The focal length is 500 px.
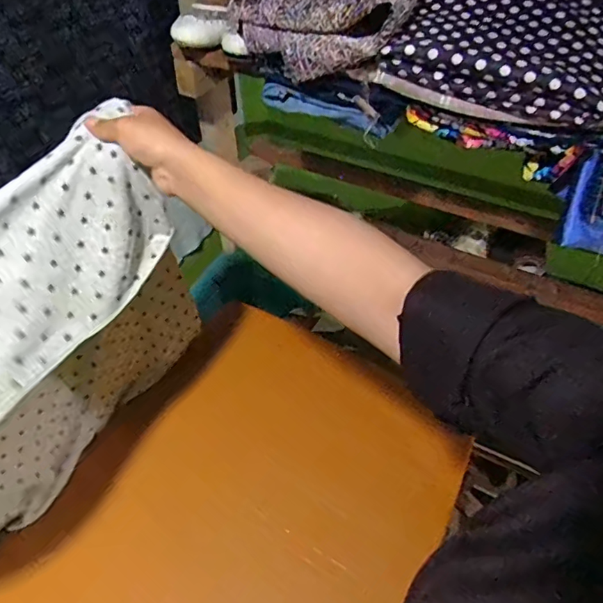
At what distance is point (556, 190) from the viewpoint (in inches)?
25.15

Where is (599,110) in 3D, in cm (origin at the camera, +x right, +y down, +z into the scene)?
(28.7, -18.5, 49.3)

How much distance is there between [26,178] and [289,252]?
0.772 ft

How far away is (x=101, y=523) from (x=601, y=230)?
71.1 cm

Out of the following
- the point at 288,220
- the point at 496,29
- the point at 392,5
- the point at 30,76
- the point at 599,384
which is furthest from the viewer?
the point at 30,76

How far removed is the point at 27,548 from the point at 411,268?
0.603 meters

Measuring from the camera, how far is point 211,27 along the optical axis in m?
0.672

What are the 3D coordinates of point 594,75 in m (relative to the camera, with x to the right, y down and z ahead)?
(0.285, -0.222, 0.499)

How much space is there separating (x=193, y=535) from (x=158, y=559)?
0.163 ft

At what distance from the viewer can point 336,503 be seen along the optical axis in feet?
2.230

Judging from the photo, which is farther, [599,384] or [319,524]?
[319,524]

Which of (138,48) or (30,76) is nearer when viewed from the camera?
(30,76)

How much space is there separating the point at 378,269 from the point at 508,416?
13.6 cm

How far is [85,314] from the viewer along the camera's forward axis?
0.468 m

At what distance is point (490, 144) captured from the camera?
59.8cm

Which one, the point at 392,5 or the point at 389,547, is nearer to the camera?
the point at 392,5

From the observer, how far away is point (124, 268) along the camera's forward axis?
481 mm

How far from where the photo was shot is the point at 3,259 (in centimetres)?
41.7

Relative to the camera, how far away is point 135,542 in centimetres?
65.2

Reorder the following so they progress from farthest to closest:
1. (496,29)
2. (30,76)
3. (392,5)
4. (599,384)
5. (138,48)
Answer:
(138,48)
(30,76)
(496,29)
(392,5)
(599,384)

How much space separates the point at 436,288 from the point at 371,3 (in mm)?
340

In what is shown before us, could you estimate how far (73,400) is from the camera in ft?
2.062

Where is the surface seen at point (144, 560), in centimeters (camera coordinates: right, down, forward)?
(-20.1, 32.8, 64.0)
